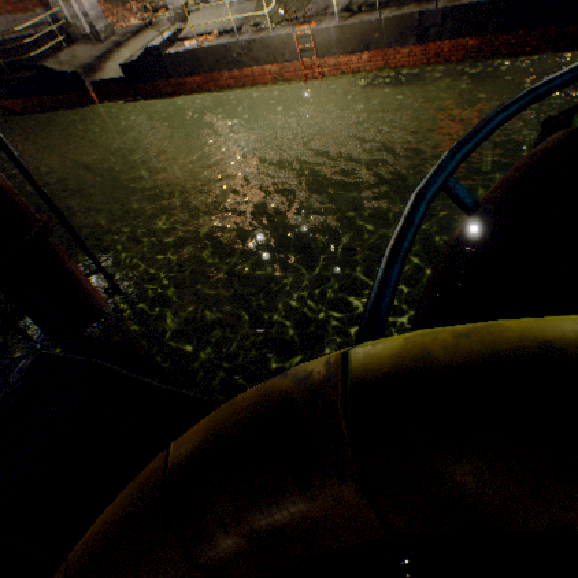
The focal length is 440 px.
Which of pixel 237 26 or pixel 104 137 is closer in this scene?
pixel 237 26

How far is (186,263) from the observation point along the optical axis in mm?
14020

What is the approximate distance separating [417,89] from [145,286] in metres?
9.75

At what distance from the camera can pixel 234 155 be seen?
14.3m

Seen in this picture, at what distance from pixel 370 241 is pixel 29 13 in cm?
1452

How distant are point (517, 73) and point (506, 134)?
157cm

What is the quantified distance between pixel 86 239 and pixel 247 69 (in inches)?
351

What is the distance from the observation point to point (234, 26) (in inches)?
436

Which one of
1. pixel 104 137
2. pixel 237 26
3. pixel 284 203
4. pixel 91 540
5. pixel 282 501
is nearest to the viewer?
pixel 282 501

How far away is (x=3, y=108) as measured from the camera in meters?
16.2

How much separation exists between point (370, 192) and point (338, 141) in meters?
1.77

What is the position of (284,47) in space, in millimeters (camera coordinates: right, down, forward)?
(-114, -6259, 10977)

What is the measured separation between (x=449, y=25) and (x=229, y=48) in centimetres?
562

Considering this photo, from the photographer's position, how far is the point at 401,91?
35.7 ft

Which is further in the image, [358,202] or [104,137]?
[104,137]

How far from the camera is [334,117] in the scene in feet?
39.6

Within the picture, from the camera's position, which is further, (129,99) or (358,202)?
(129,99)

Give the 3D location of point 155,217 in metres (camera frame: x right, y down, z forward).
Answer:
(-4.81, -2.68, 15.93)

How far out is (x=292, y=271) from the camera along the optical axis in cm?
1266

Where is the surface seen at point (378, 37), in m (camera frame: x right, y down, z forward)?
(2.14, -6.01, 10.06)

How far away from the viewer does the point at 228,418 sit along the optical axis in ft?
3.48

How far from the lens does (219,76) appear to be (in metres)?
12.3

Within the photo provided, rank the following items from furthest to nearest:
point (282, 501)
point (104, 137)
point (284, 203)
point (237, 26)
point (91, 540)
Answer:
point (104, 137), point (284, 203), point (237, 26), point (91, 540), point (282, 501)
